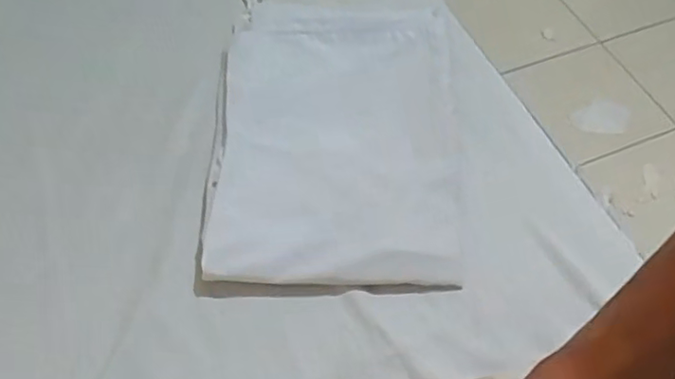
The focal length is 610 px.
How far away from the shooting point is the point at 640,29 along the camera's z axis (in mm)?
1496

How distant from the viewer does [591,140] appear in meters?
1.309

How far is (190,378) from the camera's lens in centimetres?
53.6

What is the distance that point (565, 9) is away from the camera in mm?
1522

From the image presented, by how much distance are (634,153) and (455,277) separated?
2.958 ft

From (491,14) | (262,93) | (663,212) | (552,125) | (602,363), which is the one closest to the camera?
(602,363)

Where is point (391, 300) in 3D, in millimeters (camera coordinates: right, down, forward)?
(50, 104, 568)

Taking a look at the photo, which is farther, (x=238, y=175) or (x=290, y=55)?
(x=290, y=55)

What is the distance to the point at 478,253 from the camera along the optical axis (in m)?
0.585

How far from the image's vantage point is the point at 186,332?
1.827ft

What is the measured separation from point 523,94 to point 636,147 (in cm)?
26.5

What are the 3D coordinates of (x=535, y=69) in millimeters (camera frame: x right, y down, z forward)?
(453, -275, 1401)

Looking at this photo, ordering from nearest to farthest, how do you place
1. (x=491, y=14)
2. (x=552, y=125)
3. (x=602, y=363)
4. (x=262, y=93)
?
(x=602, y=363) → (x=262, y=93) → (x=552, y=125) → (x=491, y=14)

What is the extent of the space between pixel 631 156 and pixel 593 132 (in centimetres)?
9.4

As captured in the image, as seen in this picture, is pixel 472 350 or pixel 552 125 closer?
pixel 472 350

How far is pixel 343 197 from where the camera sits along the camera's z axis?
59.0 centimetres

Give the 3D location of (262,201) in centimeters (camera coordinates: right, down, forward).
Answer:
(-7.0, 1.1, 57.6)

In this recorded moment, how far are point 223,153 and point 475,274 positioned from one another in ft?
0.883

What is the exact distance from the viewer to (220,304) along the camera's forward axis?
56.4cm

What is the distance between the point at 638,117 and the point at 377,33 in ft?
2.914

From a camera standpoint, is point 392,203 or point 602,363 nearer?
point 602,363

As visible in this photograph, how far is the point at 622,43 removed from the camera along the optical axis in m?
1.476

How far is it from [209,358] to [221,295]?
57 mm
